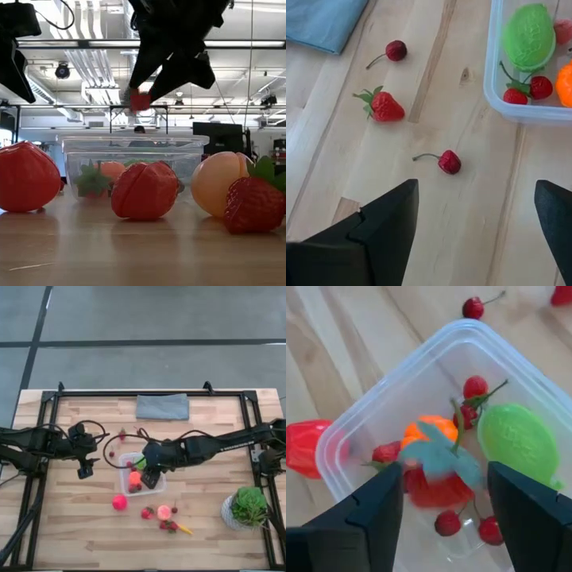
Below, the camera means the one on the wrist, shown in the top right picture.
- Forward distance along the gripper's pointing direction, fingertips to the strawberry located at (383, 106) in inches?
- 6.6 in.
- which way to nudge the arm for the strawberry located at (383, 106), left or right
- Left.
